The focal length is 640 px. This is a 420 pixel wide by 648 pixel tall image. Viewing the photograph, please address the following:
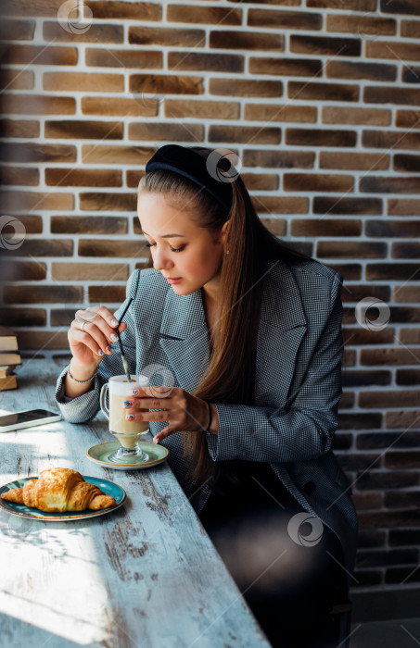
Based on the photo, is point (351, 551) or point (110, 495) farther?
point (351, 551)

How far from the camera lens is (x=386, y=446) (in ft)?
8.09

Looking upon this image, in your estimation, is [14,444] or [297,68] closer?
[14,444]

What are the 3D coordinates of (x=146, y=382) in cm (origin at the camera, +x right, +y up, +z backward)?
(-14, -13, -138)

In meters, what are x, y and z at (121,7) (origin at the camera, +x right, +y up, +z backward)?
(-0.29, 1.05, -2.13)

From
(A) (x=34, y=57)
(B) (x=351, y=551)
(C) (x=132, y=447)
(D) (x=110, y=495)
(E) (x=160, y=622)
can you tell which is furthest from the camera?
(A) (x=34, y=57)

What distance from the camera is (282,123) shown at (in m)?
2.28

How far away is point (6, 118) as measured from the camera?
7.00 ft

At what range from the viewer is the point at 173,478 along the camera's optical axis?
123 cm

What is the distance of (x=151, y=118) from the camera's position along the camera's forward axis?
2.20 m

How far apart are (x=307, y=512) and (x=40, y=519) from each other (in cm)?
74

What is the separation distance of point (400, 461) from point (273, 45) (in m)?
1.61

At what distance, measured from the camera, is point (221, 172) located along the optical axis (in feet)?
5.25

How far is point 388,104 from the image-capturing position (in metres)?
2.34

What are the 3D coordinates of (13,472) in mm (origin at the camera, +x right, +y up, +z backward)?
(-368, -279, -1205)

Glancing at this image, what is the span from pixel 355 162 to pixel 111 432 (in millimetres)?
1472

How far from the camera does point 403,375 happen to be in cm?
245

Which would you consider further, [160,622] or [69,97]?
[69,97]

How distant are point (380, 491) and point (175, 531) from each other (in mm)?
1689

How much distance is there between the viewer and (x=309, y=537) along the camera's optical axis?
1497 mm

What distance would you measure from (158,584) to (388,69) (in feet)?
6.81

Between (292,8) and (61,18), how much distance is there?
31.0 inches

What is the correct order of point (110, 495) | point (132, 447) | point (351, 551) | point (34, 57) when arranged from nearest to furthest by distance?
point (110, 495)
point (132, 447)
point (351, 551)
point (34, 57)
